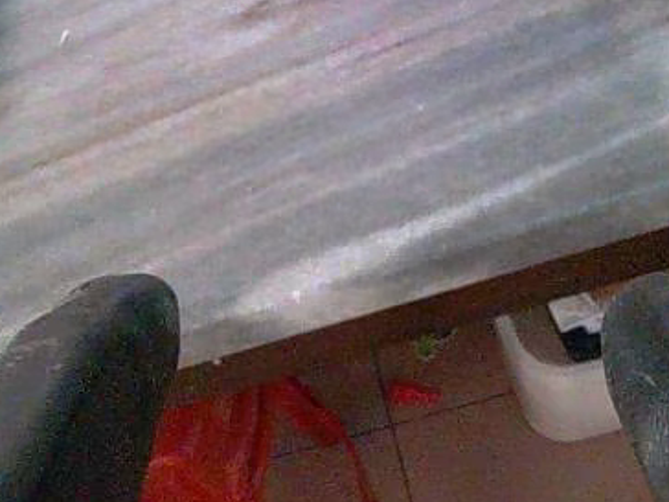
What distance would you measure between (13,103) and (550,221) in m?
0.17

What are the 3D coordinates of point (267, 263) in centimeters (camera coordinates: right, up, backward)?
(-1.6, -0.3, -17.2)

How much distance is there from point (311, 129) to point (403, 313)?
57 mm

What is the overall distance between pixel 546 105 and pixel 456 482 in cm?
72.0

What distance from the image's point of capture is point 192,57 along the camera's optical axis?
0.23 metres

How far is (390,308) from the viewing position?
6.75 inches

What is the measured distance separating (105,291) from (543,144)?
11.6cm

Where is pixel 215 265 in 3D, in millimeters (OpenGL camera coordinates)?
(-28, -3, -175)

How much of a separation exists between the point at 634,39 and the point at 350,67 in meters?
0.07

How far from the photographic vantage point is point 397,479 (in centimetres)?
84.8

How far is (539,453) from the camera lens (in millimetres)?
831

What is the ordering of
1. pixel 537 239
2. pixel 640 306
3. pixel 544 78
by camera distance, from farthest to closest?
pixel 544 78
pixel 537 239
pixel 640 306

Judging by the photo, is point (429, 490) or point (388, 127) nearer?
point (388, 127)

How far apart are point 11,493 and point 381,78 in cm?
16.3

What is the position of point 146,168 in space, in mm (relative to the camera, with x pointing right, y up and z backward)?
(-51, 23, -203)

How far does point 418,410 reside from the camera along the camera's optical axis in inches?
34.98

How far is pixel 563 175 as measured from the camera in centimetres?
16.8

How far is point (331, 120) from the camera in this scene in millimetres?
197

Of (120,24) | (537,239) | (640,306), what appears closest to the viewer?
(640,306)

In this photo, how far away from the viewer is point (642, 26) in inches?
7.55

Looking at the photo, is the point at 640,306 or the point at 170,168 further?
the point at 170,168

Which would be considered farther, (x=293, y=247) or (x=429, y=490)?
(x=429, y=490)

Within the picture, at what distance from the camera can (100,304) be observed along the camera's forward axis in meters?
0.09
